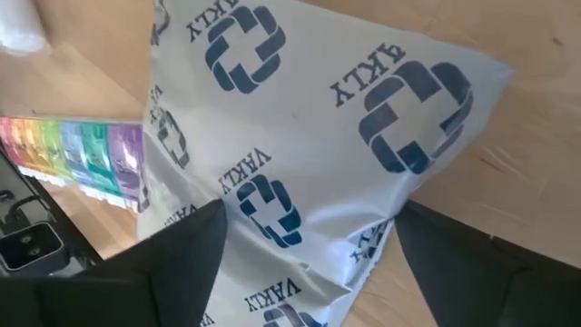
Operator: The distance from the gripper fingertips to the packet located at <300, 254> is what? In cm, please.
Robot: 1.7 centimetres
